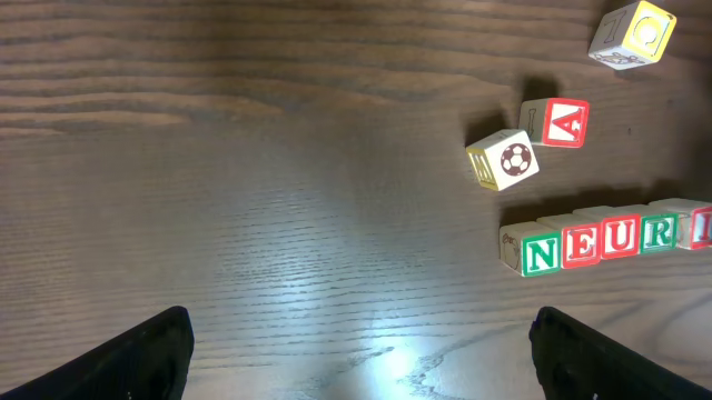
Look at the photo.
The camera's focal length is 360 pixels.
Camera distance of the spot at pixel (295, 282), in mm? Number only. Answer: 259
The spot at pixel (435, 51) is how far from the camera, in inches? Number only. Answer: 9.6
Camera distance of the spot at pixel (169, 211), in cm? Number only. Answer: 23.9
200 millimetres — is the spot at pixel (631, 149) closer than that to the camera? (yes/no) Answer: no
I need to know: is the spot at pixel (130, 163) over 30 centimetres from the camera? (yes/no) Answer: no
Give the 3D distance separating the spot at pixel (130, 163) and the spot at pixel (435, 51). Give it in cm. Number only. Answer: 21.3
